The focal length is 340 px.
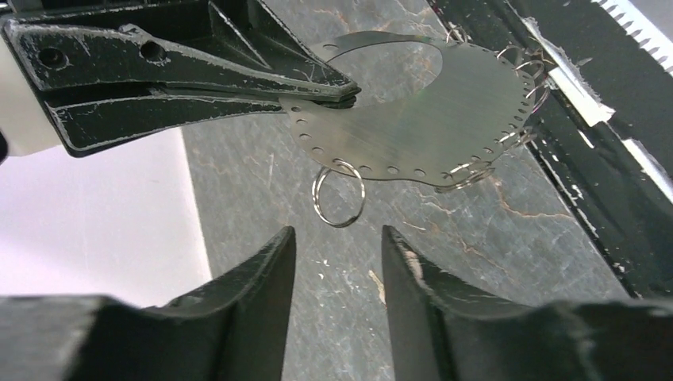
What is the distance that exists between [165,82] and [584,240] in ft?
1.175

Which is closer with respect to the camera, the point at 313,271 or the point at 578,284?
the point at 578,284

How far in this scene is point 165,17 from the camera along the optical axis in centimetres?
14.7

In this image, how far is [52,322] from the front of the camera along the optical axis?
1.27 inches

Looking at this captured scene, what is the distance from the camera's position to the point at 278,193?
25.14 inches

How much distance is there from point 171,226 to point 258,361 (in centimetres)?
85.1

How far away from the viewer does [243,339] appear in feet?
0.231

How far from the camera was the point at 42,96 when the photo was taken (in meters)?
0.130

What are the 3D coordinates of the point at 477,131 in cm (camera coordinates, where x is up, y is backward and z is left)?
(2.5, -14.1, -5.6)

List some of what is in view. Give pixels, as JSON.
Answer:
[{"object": "keyring", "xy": [340, 193]}]

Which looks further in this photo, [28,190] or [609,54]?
[28,190]

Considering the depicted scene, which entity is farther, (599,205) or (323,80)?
(599,205)

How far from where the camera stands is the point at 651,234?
28.3 centimetres

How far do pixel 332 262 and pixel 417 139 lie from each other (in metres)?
0.424

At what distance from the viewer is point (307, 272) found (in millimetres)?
574

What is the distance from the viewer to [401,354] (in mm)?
103

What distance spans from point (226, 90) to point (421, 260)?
0.341 feet

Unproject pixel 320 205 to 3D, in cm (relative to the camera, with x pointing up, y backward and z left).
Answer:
(-2.2, -55.7, 3.5)
